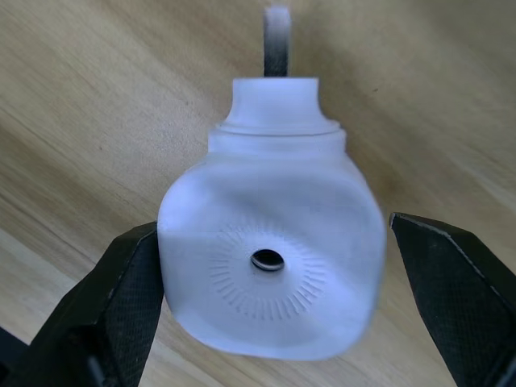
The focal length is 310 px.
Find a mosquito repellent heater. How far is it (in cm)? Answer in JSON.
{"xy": [270, 269], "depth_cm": 8.1}
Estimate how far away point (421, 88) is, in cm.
9.5
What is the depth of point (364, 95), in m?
0.098
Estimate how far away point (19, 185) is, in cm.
12.1
